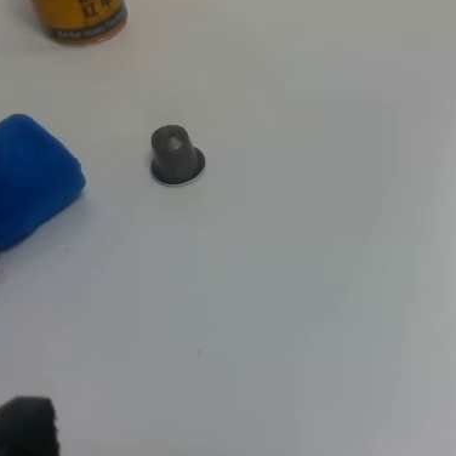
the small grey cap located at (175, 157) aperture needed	3.5 cm.
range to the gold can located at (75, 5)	52.6 cm.
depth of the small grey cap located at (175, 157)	45.9 cm.
